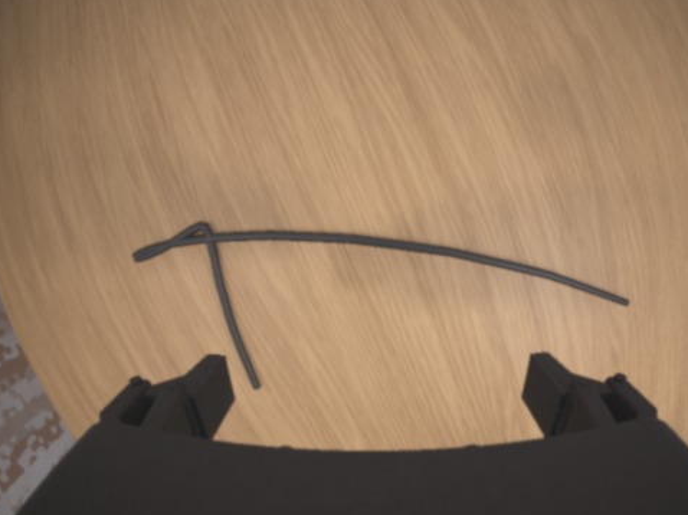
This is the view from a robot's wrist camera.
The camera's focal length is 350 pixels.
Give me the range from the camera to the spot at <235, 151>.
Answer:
0.218 metres.
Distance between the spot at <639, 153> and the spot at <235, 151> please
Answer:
0.307 metres.
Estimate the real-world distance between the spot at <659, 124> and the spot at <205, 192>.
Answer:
0.366 metres.
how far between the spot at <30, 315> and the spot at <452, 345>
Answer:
0.402 metres.
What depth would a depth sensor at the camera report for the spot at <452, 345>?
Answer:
0.231 metres.
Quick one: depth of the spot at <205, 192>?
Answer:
0.223 metres.
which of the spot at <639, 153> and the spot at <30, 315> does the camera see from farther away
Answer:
The spot at <30, 315>.
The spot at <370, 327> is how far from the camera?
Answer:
0.232 metres.
